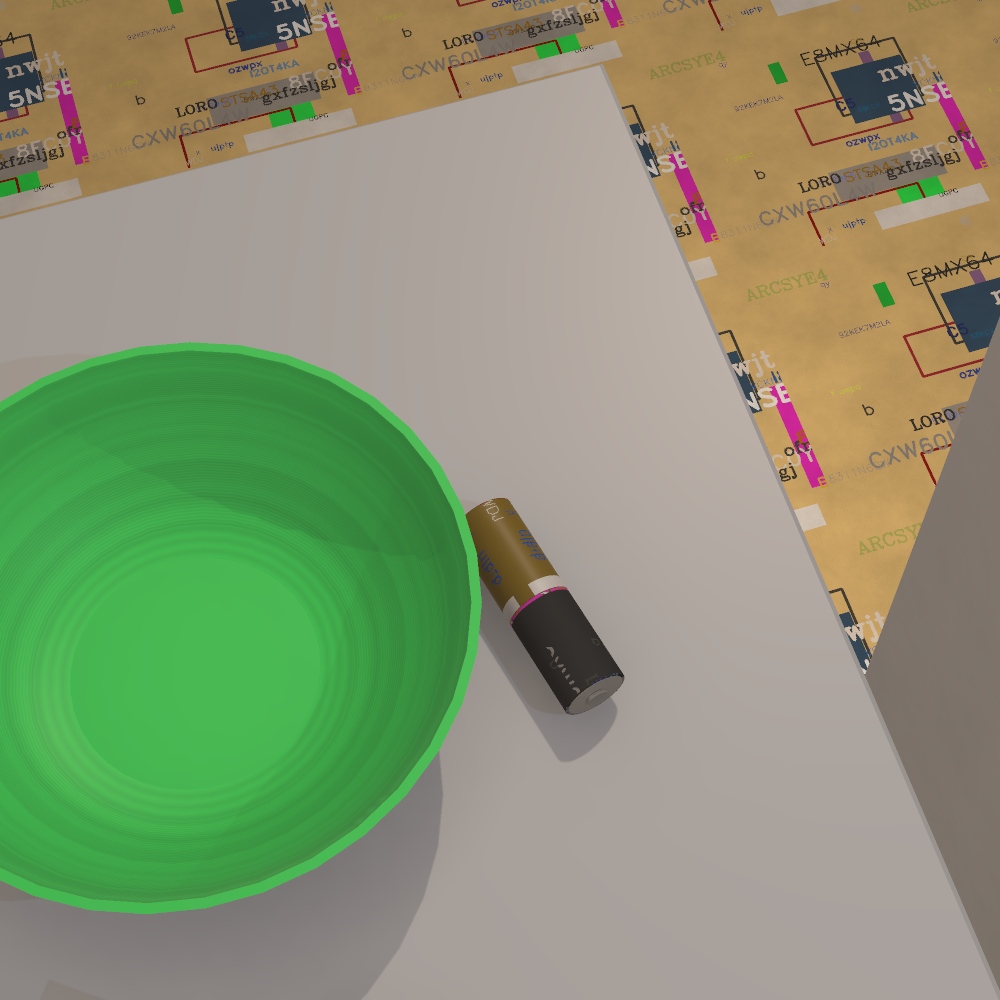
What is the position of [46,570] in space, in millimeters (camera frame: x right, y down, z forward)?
(-143, 22, 620)

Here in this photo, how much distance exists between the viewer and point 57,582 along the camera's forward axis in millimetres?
621

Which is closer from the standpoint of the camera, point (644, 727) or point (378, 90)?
point (644, 727)

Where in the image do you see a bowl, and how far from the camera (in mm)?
[216, 624], 619 mm

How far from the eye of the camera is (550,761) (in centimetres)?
60.0

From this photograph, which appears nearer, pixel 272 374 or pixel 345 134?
pixel 272 374

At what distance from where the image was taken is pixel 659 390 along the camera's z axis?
0.660 metres

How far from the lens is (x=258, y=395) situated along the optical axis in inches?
24.28

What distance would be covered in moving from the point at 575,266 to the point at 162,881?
0.847 feet

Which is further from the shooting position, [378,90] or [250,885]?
[378,90]

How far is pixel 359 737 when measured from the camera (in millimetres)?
591

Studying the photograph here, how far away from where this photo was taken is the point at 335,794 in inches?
22.70

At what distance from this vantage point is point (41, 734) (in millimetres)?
600

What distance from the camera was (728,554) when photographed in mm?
631

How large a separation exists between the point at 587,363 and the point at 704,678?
120 mm

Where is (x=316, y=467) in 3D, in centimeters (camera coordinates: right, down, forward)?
(-5.8, -1.0, 62.1)

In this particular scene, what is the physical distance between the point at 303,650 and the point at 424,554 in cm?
5.2

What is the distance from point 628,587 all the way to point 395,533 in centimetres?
7.7
